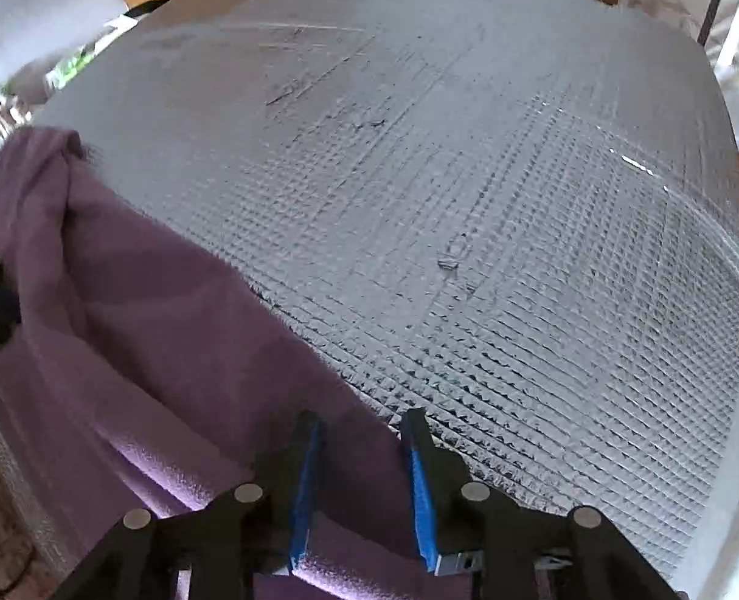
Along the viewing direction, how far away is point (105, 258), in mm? Roughly 177 millimetres
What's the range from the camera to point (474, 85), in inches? Roughly 8.5 inches
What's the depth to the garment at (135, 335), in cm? Roughly 15.6 centimetres
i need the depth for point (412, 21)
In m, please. Roughly 0.270 metres
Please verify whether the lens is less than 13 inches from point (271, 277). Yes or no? Yes
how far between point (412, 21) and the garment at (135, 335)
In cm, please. Roughly 33.2 centimetres
